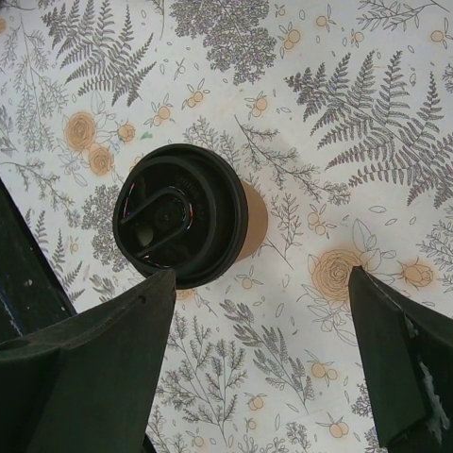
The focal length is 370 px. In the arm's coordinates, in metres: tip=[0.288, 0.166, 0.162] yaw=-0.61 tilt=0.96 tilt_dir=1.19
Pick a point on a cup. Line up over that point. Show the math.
Cup: pixel (188, 217)
Spot straight below the gripper: (324, 263)
Gap right in the picture ≈ -0.058 m
Gap up in the picture ≈ 0.029 m
Picture right, in the arm's axes = (cos(yaw), sin(yaw)) = (cos(-0.61), sin(-0.61)) = (0.820, -0.573)
Picture up, in the arm's axes = (-sin(yaw), cos(yaw)) = (0.573, 0.820)
Move = gap right × picture right + gap up × picture up = -0.058 × (0.820, -0.573) + 0.029 × (0.573, 0.820) = (-0.031, 0.057) m
Target = tip + move = (0.288, 0.166) + (-0.031, 0.057) = (0.257, 0.223) m
Distance to move = √((-0.031)² + 0.057²) = 0.065 m
Lined up before moving (within 0.02 m)? 0.065 ≥ 0.02, so no
